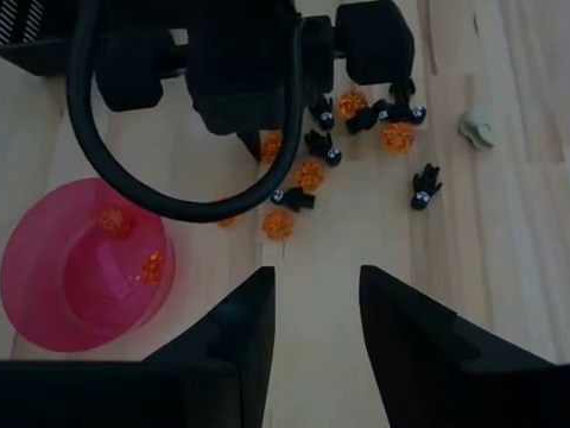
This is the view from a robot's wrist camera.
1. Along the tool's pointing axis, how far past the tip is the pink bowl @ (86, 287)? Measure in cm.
16.4
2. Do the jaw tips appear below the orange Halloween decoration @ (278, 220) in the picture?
yes
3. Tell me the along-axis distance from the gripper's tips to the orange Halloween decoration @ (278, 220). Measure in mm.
180
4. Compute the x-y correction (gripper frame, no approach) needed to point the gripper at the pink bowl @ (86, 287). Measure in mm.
left: 158 and down: 100
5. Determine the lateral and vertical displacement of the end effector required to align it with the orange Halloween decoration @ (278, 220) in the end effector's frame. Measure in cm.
left: 1.1 and down: 5.1
